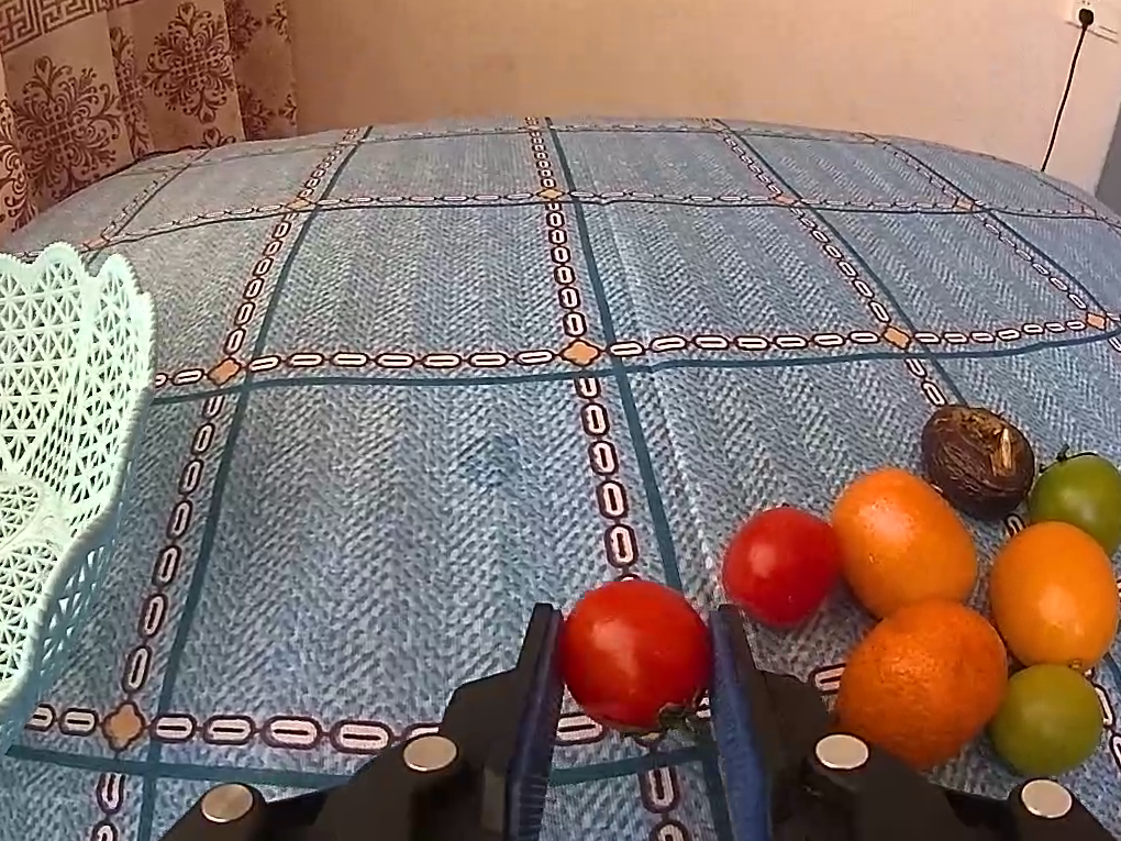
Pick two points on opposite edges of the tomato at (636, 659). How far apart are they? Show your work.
Real span ~ 2.7 cm
Edge pixels: (636, 578), (636, 732)
Span in the image = 732 - 578 = 154 px
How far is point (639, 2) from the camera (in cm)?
92.0
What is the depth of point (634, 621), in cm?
10.8
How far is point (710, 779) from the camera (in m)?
0.134
